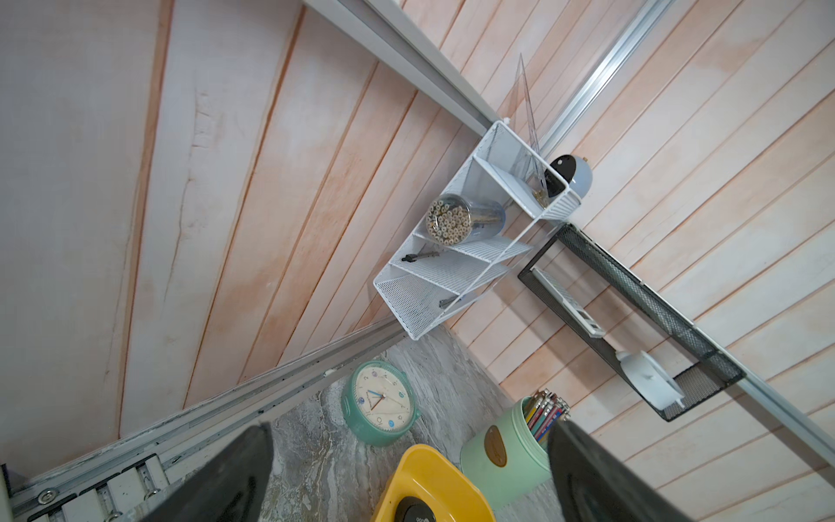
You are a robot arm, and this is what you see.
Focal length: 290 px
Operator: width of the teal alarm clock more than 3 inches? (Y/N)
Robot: Y.
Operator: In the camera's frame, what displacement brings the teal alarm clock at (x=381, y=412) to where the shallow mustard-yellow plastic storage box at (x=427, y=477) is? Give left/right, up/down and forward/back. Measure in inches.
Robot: right by 3, down by 3, back by 1
